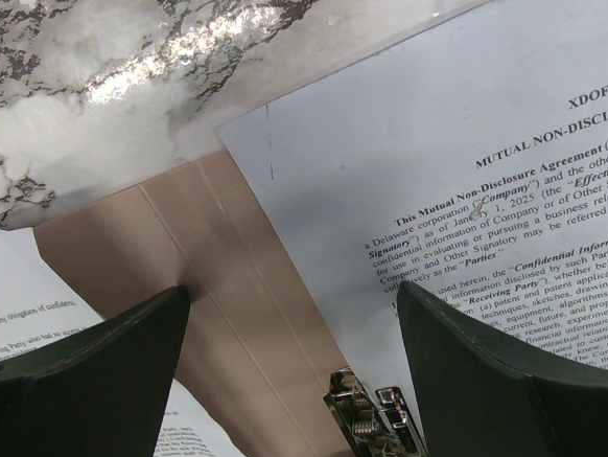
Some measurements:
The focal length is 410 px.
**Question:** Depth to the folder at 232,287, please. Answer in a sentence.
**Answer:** From where the picture was taken, the folder at 232,287 is about 15.2 cm away.

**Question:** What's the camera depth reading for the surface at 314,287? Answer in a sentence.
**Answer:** The surface at 314,287 is at a depth of 15.1 cm.

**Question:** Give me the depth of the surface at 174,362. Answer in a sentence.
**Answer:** The distance from the camera to the surface at 174,362 is 13.7 cm.

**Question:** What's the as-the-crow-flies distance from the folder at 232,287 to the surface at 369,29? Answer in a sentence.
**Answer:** In the real scene, the folder at 232,287 and the surface at 369,29 are separated by 9.6 cm, point to point.

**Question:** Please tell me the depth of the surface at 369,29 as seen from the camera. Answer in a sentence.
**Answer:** The camera sees the surface at 369,29 at a depth of 11.0 cm.

